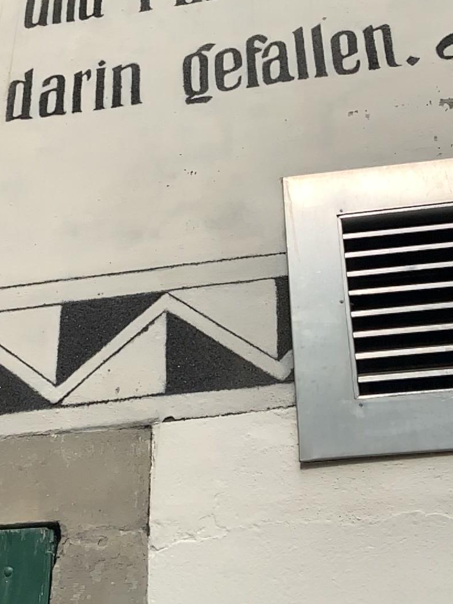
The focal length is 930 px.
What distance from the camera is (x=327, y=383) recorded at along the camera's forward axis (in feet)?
5.08

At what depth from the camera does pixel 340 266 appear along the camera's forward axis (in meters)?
1.68

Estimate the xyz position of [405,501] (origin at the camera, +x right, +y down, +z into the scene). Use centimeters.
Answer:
(28, 31, 146)

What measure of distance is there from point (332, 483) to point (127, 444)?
0.36 m

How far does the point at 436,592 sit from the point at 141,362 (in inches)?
24.6

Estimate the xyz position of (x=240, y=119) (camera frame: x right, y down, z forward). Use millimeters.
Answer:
(29, -372, 1861)

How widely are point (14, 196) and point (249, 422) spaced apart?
27.6 inches

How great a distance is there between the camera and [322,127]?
1.81m

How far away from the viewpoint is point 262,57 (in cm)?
192

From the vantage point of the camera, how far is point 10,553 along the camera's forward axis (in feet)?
5.15

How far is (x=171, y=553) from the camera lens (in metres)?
1.51

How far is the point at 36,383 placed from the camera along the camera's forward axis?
1.70 metres

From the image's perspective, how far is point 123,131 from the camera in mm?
1907

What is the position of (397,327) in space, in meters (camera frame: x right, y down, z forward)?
(0.30, 0.04, 1.62)

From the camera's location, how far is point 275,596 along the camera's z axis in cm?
144
